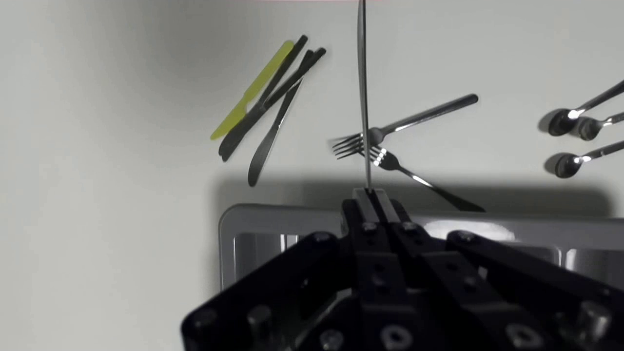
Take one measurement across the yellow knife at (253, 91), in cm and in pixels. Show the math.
Actual size ≈ 17.6 cm
Edge pixels: (217, 138), (292, 42)
Size in pixels = √((292 - 217)² + (138 - 42)²) = 122 px
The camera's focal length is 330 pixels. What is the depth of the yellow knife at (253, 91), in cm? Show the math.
Distance = focal length · actual size / size in pixels = 330 · 17.6 / 122 = 47.6 cm
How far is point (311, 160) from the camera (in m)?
0.483
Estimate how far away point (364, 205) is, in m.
0.148
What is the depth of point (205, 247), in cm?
51.7
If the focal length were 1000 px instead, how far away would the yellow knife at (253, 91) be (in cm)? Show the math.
Distance = focal length · actual size / size in pixels = 1000 · 17.6 / 122 = 144.3 cm
